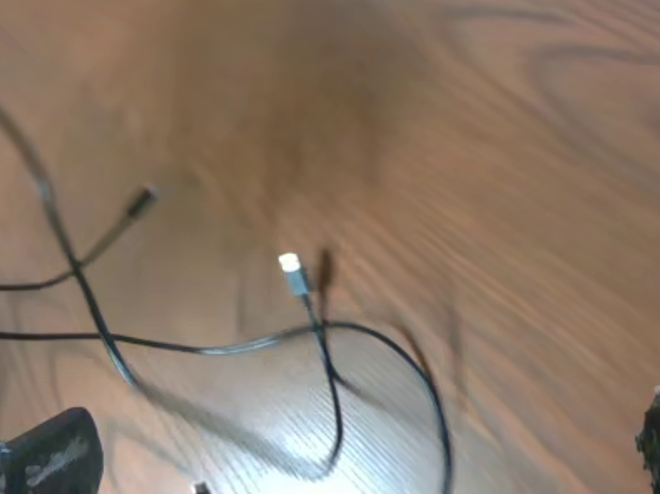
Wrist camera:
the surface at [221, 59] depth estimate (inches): 21.7
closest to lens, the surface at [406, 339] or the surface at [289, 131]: surface at [406, 339]
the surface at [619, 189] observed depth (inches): 14.3
